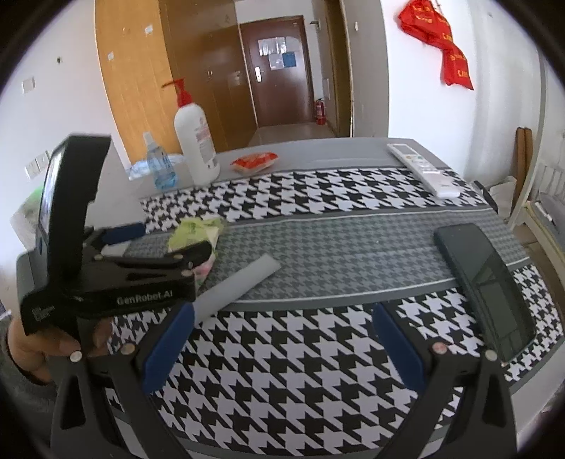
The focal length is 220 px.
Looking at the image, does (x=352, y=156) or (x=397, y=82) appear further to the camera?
(x=397, y=82)

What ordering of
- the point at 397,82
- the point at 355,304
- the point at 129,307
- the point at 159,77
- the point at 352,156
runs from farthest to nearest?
the point at 159,77
the point at 397,82
the point at 352,156
the point at 355,304
the point at 129,307

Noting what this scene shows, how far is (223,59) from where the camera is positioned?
1.721 m

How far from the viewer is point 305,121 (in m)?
3.341

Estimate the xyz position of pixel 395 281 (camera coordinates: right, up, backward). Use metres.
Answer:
(0.099, -0.037, -0.171)

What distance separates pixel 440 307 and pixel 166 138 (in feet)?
5.310

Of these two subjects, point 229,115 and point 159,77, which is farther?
point 229,115

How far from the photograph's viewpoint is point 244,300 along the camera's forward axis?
180 millimetres

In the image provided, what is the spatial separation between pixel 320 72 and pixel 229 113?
1926 mm

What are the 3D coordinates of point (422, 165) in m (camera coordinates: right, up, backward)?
(0.224, 0.120, -0.281)

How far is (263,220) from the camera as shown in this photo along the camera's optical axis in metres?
0.258

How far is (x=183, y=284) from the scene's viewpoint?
11.5cm

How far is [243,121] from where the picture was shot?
2534mm

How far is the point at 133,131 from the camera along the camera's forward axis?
1.143 m

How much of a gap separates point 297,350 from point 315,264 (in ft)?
0.273

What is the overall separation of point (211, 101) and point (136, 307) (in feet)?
6.529

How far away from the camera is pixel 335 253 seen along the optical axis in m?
0.205

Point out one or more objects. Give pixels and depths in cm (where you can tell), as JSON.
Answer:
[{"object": "phone", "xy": [487, 286]}, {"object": "pump bottle", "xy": [194, 141], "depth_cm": 29.8}]
